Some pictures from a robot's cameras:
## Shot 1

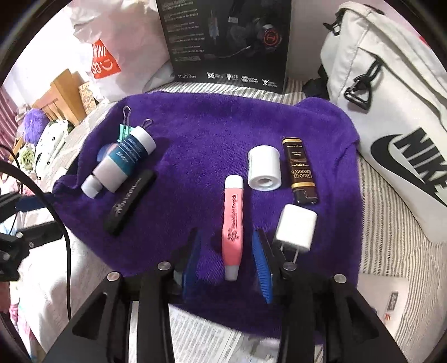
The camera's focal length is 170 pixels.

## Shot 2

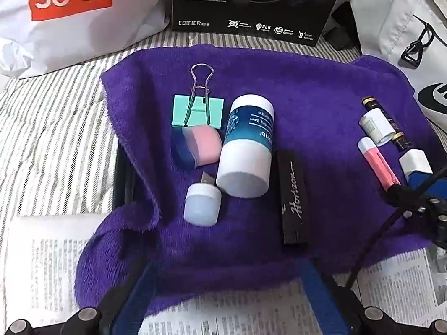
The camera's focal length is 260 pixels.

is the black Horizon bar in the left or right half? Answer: right
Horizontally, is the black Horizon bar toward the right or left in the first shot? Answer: left
